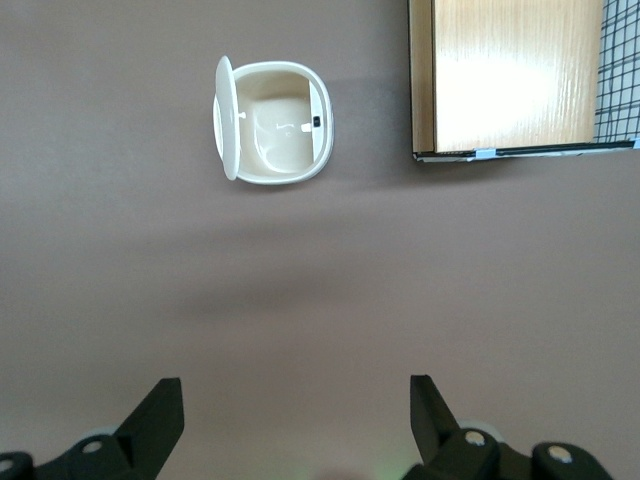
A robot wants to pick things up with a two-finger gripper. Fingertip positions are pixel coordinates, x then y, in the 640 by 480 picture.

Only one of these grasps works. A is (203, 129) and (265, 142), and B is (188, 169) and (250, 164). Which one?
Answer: A

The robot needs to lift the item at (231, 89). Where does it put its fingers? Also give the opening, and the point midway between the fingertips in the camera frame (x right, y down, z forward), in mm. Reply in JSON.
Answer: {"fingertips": [[210, 119], [255, 123]], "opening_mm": 50, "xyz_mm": [-100, -129, 417]}

